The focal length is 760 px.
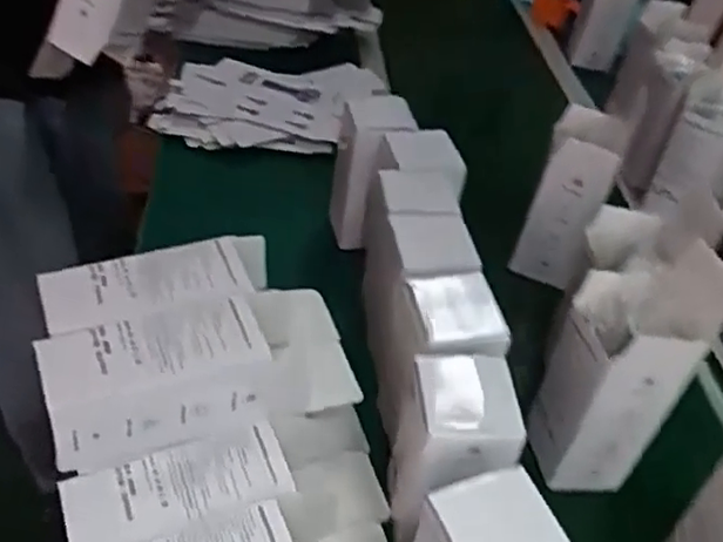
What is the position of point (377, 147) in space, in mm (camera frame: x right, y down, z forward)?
(17, -133, 817)

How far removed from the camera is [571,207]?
82.5 centimetres

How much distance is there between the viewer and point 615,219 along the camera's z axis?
2.317 ft

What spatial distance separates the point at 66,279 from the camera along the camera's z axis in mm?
613

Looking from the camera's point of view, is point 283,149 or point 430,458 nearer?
point 430,458

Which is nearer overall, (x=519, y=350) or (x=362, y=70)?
(x=519, y=350)

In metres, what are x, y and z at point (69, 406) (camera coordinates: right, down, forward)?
(-0.212, 0.098, 0.552)

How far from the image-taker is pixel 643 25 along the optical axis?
1156 millimetres

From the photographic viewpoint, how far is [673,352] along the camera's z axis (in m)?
0.59

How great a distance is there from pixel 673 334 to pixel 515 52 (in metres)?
0.74

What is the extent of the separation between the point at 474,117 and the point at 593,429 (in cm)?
84.5

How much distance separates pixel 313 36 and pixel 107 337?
27.87 inches

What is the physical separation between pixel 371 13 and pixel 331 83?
218 millimetres

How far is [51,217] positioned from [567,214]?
68.4 centimetres

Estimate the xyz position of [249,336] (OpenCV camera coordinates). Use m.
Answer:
(-0.088, 0.051, 0.593)

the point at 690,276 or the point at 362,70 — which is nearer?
the point at 690,276

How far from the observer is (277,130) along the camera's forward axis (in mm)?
1037

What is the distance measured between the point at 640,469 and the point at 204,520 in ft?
1.33

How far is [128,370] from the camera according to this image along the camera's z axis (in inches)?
21.94

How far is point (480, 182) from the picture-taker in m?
1.49

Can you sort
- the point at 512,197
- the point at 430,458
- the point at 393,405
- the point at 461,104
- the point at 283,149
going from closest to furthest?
1. the point at 430,458
2. the point at 393,405
3. the point at 283,149
4. the point at 461,104
5. the point at 512,197

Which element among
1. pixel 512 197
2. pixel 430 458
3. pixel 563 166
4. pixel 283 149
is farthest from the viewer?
pixel 512 197

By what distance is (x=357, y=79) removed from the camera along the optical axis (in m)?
1.16
